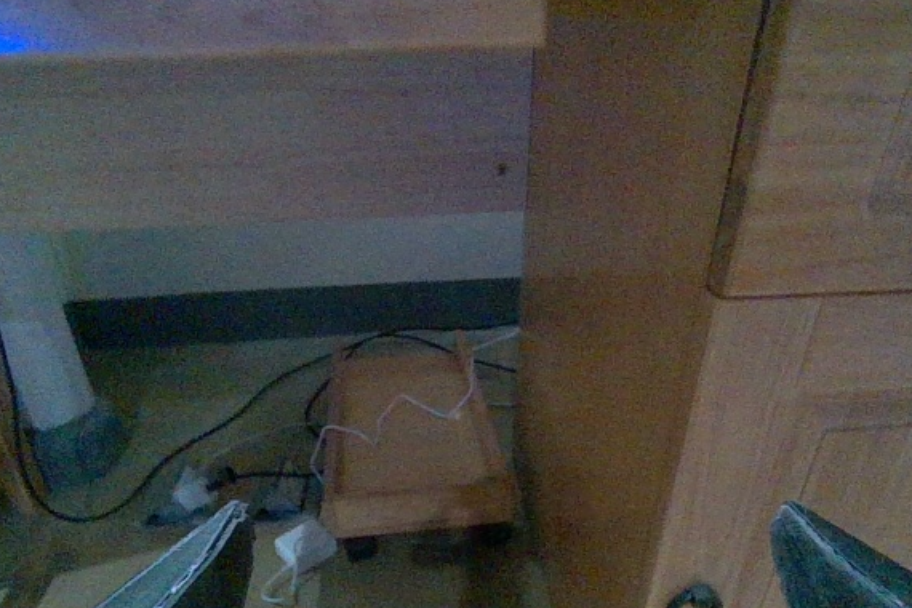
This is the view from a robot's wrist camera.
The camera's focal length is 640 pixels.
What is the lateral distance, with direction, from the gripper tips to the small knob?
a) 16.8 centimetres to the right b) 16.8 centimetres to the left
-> a)
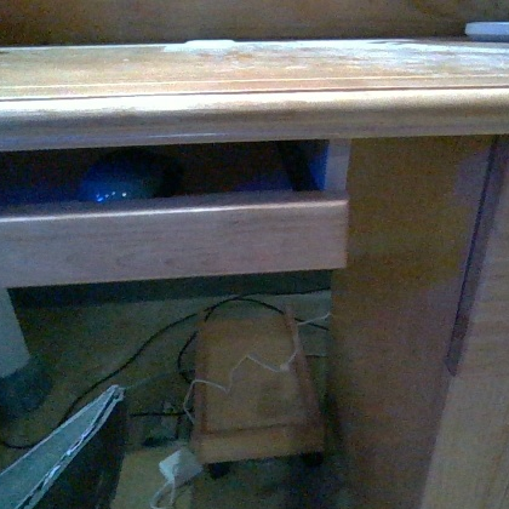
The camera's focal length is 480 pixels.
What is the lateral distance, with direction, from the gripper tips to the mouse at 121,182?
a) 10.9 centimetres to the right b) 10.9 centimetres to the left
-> b)
